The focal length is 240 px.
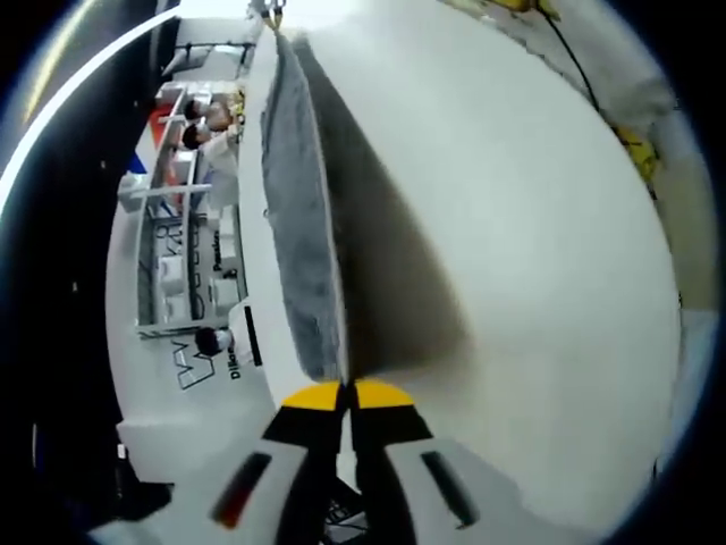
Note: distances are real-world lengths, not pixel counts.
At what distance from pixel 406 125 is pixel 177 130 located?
14.908 feet

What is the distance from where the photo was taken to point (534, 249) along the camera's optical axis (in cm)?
9.1

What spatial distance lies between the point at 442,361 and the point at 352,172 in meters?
0.18

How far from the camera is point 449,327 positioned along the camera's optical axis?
0.14 m

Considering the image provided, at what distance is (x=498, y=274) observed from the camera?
11.0cm

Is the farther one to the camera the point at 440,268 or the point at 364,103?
the point at 364,103

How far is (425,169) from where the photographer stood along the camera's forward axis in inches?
5.58

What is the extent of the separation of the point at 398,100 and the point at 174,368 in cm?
303.5

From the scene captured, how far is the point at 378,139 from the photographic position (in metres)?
0.18

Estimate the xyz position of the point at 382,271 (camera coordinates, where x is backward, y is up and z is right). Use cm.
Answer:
(-19.3, 0.2, 1.9)

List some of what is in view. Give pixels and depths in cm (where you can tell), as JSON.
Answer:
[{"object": "grey towel", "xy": [304, 244]}, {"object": "white tabletop", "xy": [511, 295], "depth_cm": 10.4}]

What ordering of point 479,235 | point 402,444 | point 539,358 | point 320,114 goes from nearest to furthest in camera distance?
point 402,444
point 539,358
point 479,235
point 320,114

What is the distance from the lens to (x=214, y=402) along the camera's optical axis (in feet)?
6.95

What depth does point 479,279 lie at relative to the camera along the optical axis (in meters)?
0.12

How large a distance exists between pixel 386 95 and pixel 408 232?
0.12m

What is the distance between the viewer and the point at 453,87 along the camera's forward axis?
4.26 inches

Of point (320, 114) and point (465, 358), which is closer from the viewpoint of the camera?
point (465, 358)

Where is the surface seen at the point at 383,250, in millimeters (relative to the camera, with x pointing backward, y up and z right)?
(-188, 19, 20)
